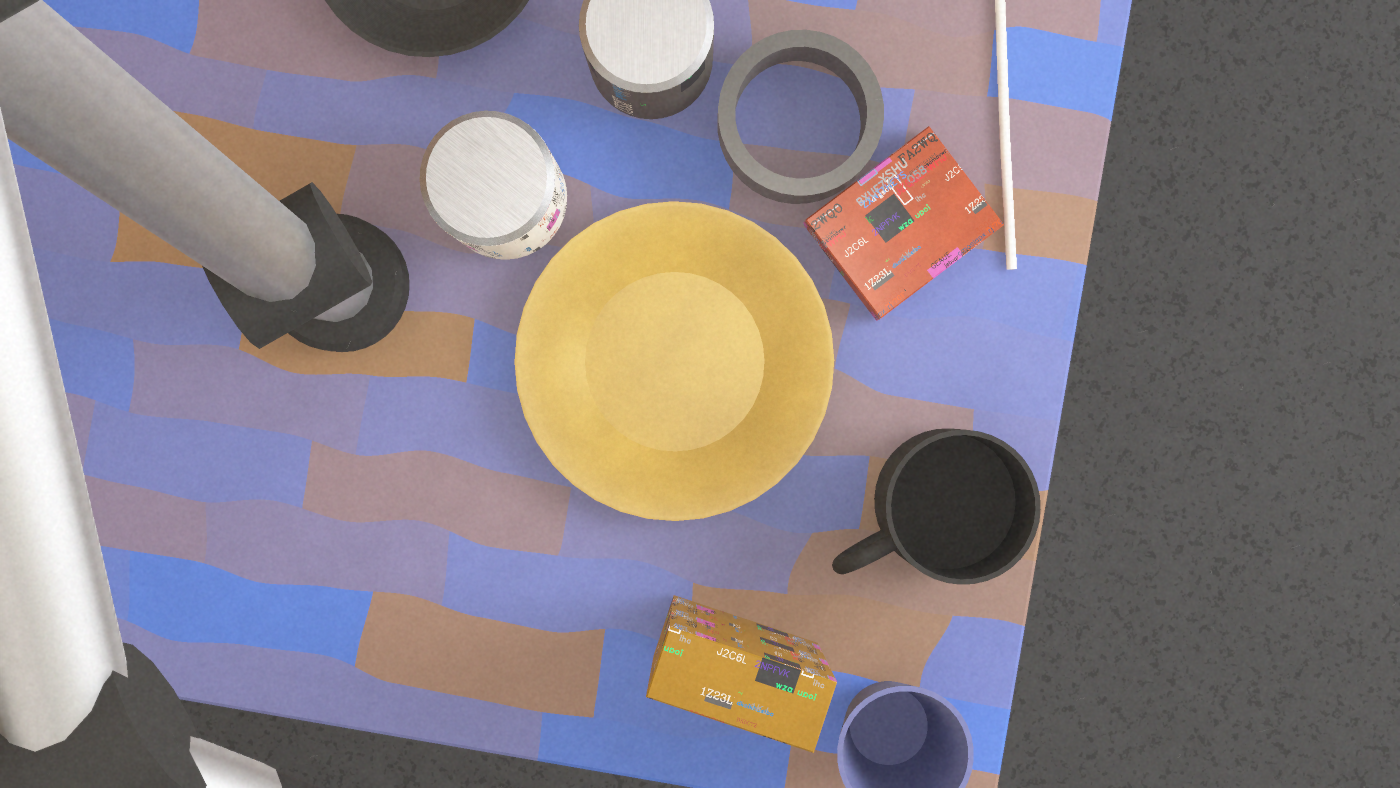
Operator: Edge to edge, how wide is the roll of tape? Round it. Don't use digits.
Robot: nine centimetres
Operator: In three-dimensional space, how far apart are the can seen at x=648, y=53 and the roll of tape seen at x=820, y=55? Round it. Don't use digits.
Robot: thirteen centimetres
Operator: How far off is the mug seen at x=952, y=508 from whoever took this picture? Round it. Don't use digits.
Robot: one hundred twenty-one centimetres
